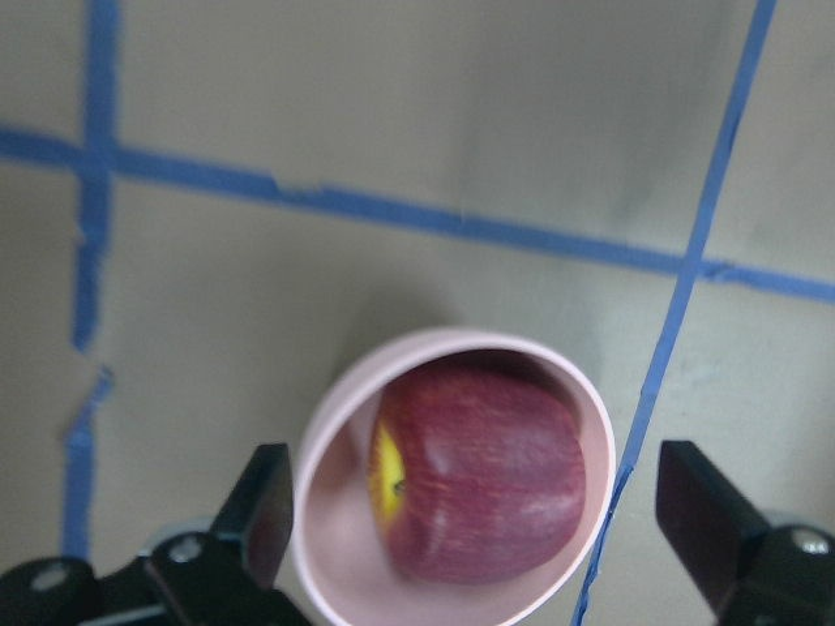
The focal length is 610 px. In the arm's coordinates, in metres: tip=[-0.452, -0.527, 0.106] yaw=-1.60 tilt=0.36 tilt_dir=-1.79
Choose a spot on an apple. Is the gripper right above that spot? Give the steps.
Apple: pixel (476, 472)
Spot straight below the gripper: (400, 373)
Gap right in the picture ≈ 0.016 m
Gap up in the picture ≈ -0.025 m
Picture right, in the arm's axes = (cos(yaw), sin(yaw)) = (cos(-1.60), sin(-1.60)) = (-0.029, -1.000)
Picture up, in the arm's axes = (-sin(yaw), cos(yaw)) = (1.000, -0.029)
Move = gap right × picture right + gap up × picture up = 0.016 × (-0.029, -1.000) + (-0.025) × (1.000, -0.029) = (-0.025, -0.015) m
New position = tip + move = (-0.452, -0.527) + (-0.025, -0.015) = (-0.477, -0.542) m
Distance to move = √((-0.025)² + (-0.015)²) = 0.029 m
Lined up (within 0.02 m)? 0.029 ≥ 0.02, so no
